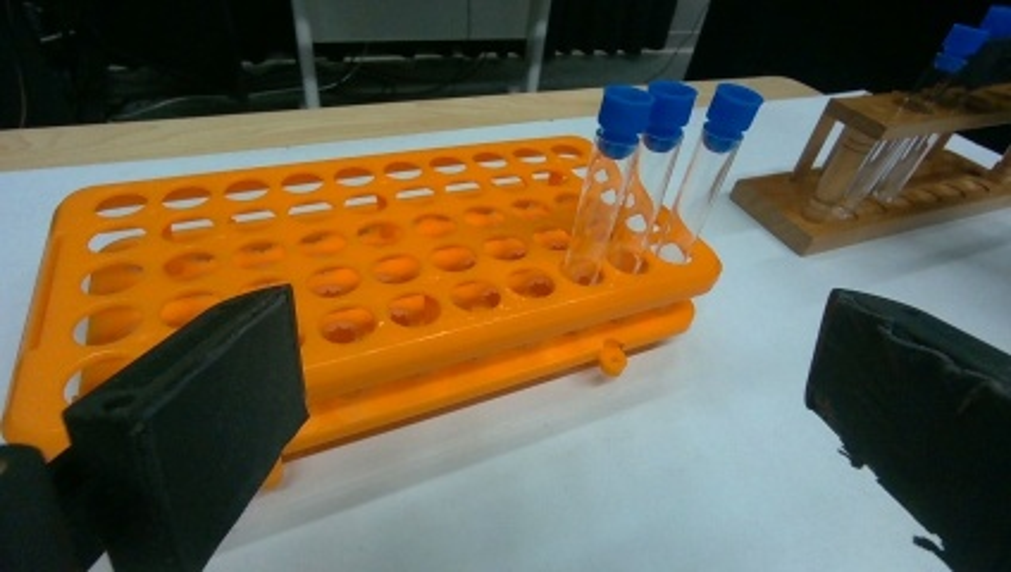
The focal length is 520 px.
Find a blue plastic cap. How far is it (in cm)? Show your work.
Location: (671, 94)
Edges: (669, 137), (672, 83)
Span in the image = √((672 - 669)² + (137 - 83)²) = 54 px
Actual span ≈ 1.8 cm
Depth = focal length · actual span / span in the image = 520 · 1.8 / 54 = 17.3 cm
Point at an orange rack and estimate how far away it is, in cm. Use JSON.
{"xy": [411, 239], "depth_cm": 20.5}
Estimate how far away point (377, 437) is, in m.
0.193
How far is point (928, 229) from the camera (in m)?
0.357
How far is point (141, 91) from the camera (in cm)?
165.8
